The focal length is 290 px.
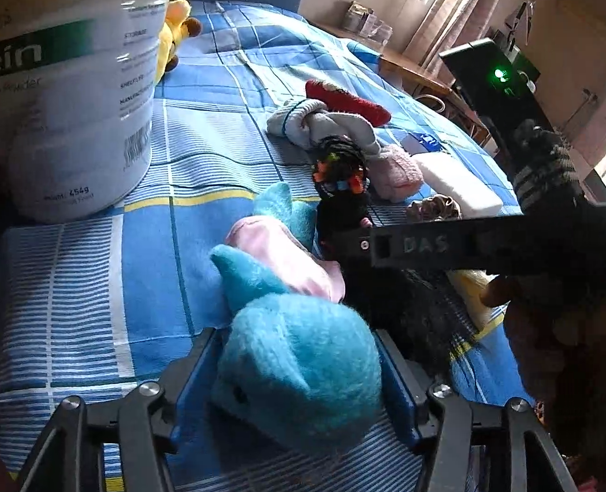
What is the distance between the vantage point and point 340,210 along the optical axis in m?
0.182

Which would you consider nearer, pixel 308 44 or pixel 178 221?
pixel 178 221

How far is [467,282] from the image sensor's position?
0.203 metres

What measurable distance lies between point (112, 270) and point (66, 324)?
4.0 cm

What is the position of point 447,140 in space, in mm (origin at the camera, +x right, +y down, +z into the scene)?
(291, -214, 493)

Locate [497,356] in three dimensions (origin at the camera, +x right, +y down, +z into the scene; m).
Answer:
(0.168, 0.092, 0.190)

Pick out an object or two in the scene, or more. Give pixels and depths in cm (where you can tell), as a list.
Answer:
- blue checked bedsheet (77, 285): 11.4 cm
- pink belly (285, 256): 13.0 cm
- hairpiece (339, 170): 18.0 cm
- large white tin (67, 87)

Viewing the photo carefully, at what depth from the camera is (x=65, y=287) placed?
0.363 feet

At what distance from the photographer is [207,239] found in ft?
0.543

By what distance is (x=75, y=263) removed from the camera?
121 millimetres

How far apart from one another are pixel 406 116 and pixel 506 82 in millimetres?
450

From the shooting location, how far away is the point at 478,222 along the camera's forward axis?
0.081m

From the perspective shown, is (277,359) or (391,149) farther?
(391,149)

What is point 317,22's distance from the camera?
38.16 inches

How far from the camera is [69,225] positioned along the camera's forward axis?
5.28 inches

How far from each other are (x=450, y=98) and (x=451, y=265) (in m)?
1.751

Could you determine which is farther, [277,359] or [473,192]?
[473,192]

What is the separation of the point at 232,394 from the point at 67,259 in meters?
0.123
